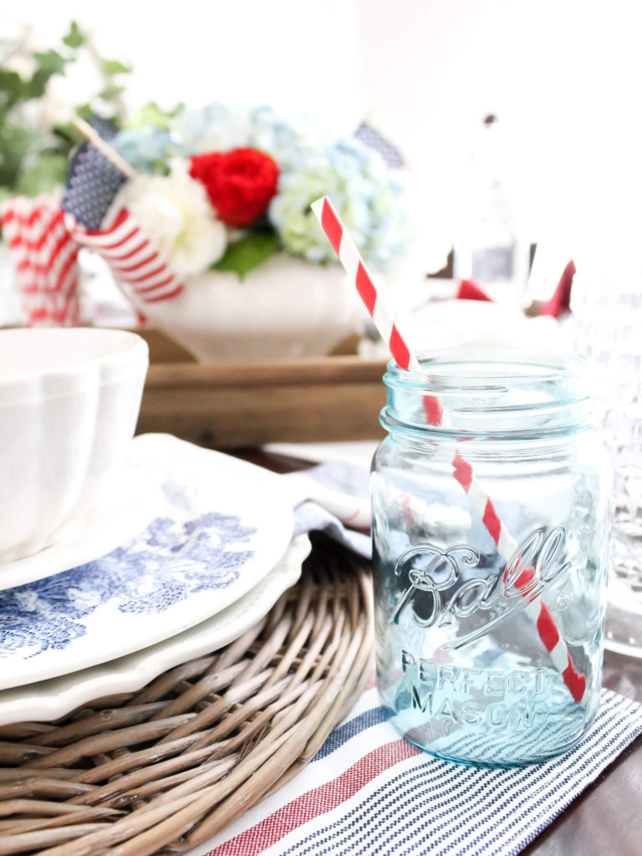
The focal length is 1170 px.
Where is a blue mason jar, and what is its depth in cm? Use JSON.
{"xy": [491, 555], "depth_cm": 39.6}
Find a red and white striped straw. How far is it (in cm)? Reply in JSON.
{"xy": [437, 419], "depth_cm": 39.3}
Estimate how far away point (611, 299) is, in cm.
43.5
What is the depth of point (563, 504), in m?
0.39
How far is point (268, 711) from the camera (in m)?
0.39
